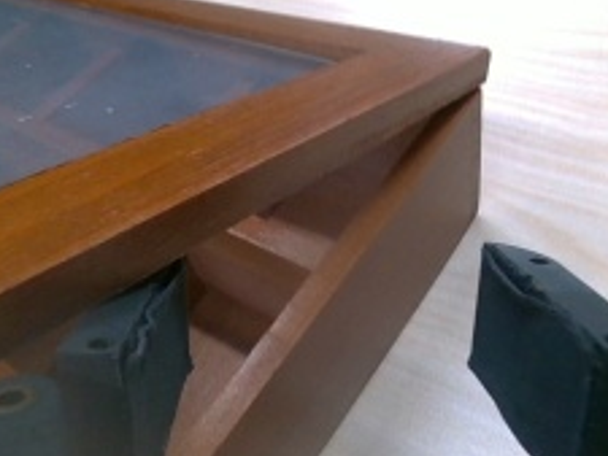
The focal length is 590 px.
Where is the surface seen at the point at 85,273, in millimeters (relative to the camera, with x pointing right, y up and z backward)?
(-28, -6, -73)

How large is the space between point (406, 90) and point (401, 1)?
181 mm

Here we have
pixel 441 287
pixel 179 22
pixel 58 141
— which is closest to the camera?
pixel 58 141

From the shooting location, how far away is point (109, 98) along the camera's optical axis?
0.526 ft

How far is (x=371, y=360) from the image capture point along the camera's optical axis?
0.536 ft

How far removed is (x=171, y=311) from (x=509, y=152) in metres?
0.164

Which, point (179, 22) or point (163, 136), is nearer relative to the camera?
point (163, 136)

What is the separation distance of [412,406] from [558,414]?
0.289 ft

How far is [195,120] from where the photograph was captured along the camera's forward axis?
0.108m

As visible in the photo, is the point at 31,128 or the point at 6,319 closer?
the point at 6,319

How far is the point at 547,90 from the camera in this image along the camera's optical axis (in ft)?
0.750

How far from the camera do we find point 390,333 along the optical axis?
0.168 m

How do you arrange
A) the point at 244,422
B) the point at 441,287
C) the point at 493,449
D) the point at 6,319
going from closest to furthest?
the point at 6,319, the point at 244,422, the point at 493,449, the point at 441,287

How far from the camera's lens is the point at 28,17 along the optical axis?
0.222 meters

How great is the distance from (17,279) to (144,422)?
0.023 meters

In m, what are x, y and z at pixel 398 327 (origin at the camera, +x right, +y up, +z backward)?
(0.027, -0.029, -0.172)

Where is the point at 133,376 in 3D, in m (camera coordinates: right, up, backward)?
(-0.020, -0.017, -0.068)

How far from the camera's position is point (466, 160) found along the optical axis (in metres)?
0.174

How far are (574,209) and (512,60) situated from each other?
81mm

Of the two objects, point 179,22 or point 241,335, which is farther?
point 179,22

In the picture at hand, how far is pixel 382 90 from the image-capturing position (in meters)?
0.129

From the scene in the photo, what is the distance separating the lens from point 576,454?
0.074 m

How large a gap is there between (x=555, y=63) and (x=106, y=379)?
0.226 meters
